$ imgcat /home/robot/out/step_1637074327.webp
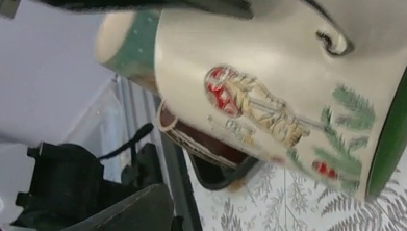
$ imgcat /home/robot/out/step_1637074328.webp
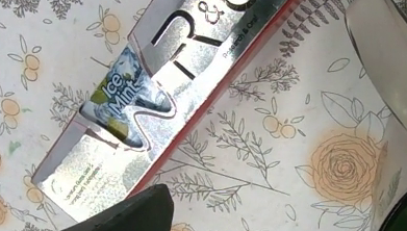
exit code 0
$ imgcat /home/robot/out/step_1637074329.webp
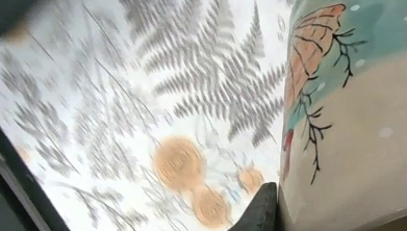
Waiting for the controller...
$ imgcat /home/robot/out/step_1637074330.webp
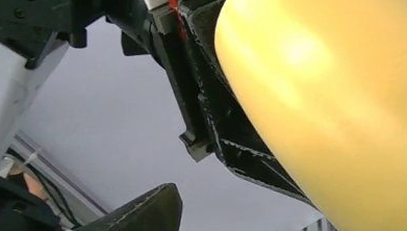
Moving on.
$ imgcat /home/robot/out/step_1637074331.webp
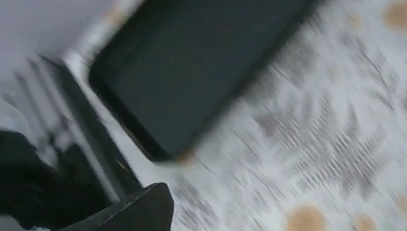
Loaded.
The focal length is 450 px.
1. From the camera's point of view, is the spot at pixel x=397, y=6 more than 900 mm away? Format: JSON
{"value": false}
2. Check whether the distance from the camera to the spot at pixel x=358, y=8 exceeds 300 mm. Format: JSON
{"value": true}
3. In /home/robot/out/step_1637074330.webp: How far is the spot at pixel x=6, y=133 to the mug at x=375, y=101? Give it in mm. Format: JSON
{"value_mm": 302}
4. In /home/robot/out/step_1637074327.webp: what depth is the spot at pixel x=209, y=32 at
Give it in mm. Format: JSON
{"value_mm": 191}
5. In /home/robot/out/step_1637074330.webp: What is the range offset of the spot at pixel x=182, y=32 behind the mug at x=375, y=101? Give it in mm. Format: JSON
{"value_mm": 103}
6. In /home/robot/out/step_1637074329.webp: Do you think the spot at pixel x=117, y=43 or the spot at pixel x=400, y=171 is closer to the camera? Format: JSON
{"value": "spot at pixel x=400, y=171"}
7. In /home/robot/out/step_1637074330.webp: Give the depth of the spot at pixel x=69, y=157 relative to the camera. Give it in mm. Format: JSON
{"value_mm": 767}
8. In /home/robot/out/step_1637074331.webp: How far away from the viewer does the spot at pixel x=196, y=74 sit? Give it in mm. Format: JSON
{"value_mm": 569}
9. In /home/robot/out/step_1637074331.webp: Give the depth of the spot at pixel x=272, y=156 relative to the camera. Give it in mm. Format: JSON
{"value_mm": 461}
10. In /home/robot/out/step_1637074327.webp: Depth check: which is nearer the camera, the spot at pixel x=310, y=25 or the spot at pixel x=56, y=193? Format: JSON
{"value": "spot at pixel x=310, y=25"}
